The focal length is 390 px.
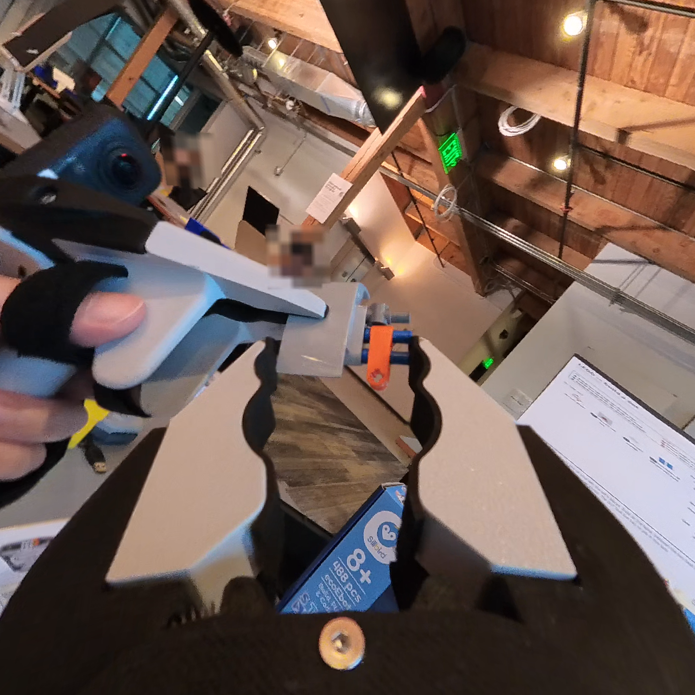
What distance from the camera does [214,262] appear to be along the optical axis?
0.14 m

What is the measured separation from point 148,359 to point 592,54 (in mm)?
3836

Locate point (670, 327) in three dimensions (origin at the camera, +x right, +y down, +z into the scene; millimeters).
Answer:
(3101, -171, 3727)

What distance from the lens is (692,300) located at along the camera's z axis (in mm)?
3870

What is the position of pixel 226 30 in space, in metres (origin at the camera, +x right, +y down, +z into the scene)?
(-0.782, -2.034, 2.674)

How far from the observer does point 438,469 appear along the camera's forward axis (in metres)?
0.08

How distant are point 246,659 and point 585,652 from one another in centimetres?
4.5

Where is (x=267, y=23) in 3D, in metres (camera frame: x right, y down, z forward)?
(-0.970, -3.927, 5.053)

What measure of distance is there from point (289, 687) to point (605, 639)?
43 millimetres

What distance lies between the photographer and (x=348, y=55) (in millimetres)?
2919

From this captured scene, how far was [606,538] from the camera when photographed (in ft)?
0.21

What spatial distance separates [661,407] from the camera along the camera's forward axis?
376.1cm

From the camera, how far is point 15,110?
5.185 feet

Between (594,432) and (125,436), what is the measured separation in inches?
23.66

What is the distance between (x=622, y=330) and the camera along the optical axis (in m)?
4.09

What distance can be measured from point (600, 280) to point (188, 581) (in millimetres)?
4839

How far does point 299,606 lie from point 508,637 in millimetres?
395

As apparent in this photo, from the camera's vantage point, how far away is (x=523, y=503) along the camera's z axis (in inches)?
2.80
